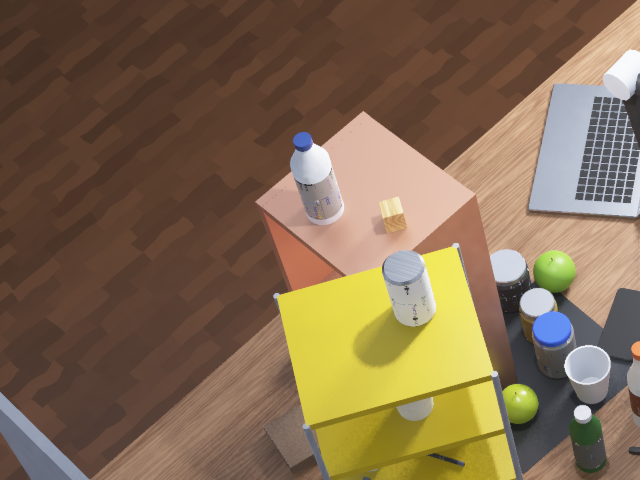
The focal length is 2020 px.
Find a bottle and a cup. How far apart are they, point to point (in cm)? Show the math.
Bottle: at (587, 440), depth ≈ 357.3 cm
Cup: at (589, 373), depth ≈ 377.1 cm
Offset in the image plane ≈ 11.0 cm
Depth offset = 377.1 − 357.3 = 19.8 cm
Straight-line distance = √(offset in the image plane² + depth offset²) = √(11.0² + 19.8²) = 22.7 cm
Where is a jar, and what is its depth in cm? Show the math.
Location: (553, 343)
Edge pixels: (535, 348), (574, 341)
Span in pixels = √((574 − 535)² + (348 − 341)²) = 40 px
True span ≈ 7.2 cm
Distance = focal length × true span / span in pixels = 2020 × 7.2 / 40 = 363.6 cm
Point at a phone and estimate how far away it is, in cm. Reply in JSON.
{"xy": [622, 325], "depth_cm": 382.5}
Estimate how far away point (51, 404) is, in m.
5.048
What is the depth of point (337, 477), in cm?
319.6
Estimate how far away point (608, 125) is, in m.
4.103
